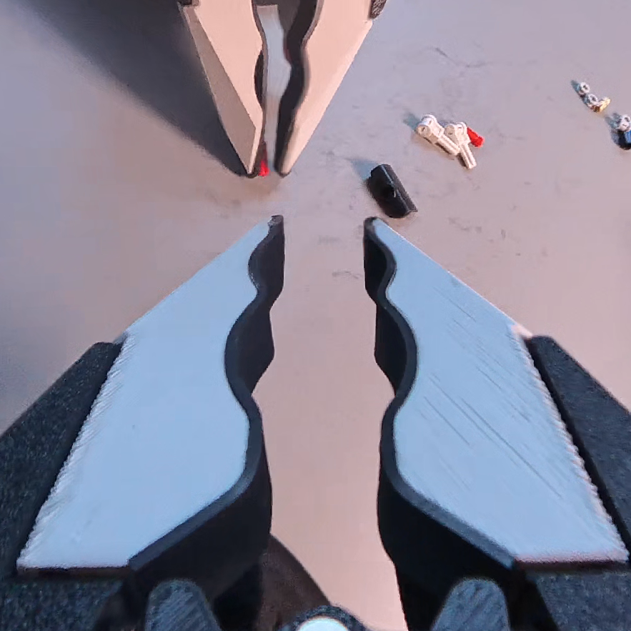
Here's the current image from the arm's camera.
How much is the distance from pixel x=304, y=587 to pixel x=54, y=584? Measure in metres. Approximately 0.117 m.
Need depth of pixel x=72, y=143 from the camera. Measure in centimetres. 19.9 cm.
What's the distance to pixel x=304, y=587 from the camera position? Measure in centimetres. The depth is 16.8 cm.
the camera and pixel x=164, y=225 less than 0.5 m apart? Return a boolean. True
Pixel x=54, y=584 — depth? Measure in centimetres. 6.4 cm, roughly.
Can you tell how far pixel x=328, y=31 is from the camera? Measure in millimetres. Roughly 190 mm.
